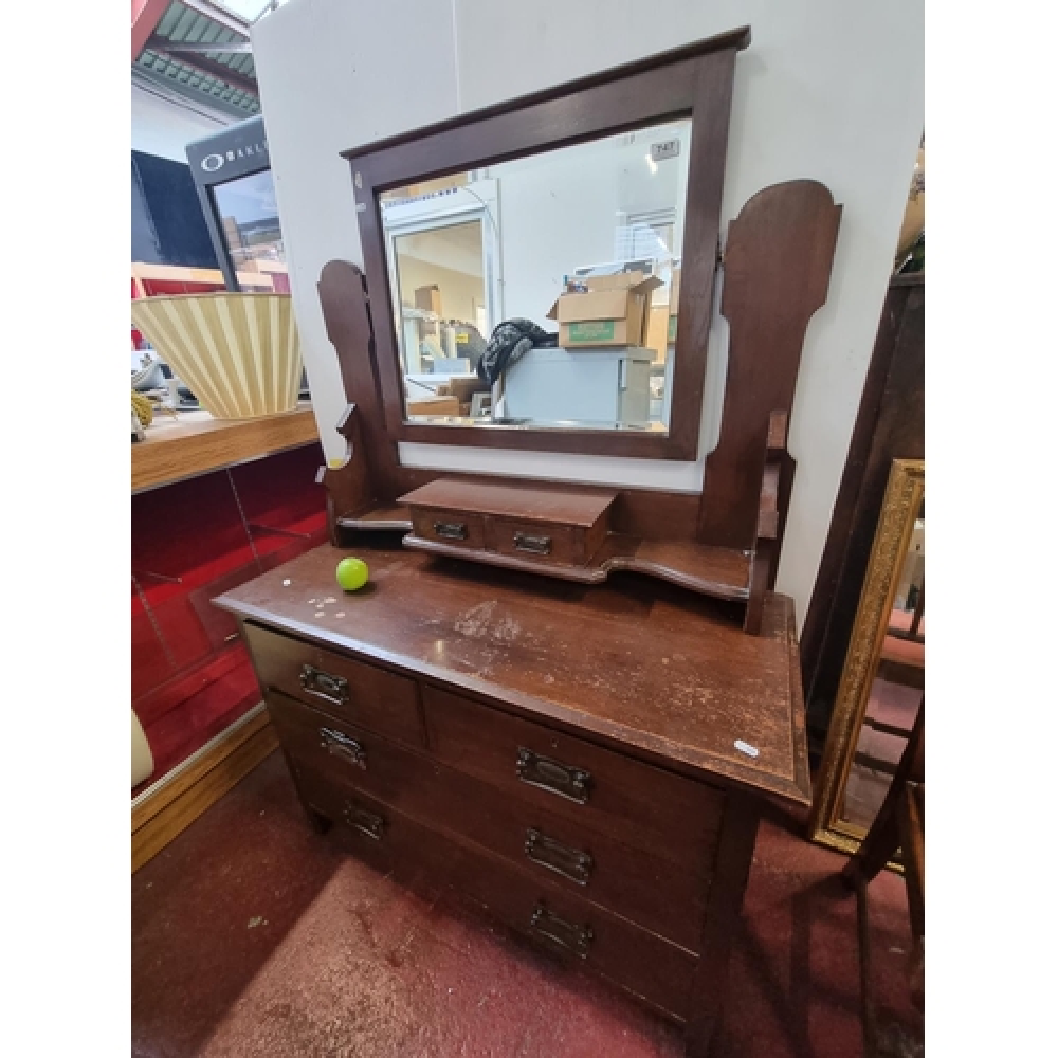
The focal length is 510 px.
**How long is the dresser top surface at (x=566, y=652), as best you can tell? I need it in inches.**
About 38.4 in.

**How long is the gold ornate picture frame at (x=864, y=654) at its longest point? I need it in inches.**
About 32.2 in.

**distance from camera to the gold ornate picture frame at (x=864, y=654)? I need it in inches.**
About 42.4 in.

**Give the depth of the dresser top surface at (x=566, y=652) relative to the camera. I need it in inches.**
About 32.6 in.

